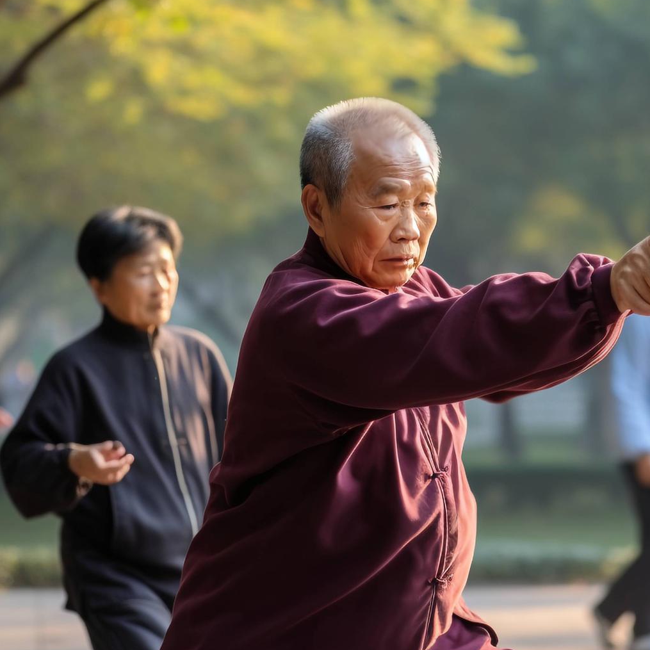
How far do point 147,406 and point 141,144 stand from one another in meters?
31.5

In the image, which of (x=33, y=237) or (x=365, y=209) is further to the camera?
(x=33, y=237)

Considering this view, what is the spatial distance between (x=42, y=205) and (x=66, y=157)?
15.7ft

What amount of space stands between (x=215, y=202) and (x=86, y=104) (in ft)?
44.1

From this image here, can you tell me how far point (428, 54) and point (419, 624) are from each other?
93.7 feet

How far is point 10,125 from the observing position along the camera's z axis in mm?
36864

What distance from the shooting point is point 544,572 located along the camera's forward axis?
23.4 meters

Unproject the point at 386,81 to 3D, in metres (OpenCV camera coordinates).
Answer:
(0.93, -3.67, 44.93)

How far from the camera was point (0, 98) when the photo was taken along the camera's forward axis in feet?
46.4

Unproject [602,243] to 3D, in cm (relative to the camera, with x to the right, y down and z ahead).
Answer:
(571, -169, 6142)

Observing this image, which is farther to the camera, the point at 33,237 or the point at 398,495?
the point at 33,237

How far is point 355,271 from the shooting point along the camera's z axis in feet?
17.9

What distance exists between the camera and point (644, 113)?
54587 millimetres

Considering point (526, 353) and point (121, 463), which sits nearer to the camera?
point (526, 353)

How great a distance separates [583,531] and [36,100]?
8.16 metres

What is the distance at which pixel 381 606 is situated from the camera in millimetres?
5209

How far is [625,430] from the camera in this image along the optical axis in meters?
15.3

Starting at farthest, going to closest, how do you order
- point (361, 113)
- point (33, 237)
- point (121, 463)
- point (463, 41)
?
1. point (33, 237)
2. point (463, 41)
3. point (121, 463)
4. point (361, 113)

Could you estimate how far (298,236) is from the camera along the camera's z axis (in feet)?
232

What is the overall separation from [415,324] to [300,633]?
71 cm

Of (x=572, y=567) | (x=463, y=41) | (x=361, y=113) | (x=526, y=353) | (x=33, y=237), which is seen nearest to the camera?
(x=526, y=353)

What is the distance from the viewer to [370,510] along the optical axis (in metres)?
5.23

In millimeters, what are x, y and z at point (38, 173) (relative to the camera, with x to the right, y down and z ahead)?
(-3978, -2101, 41424)
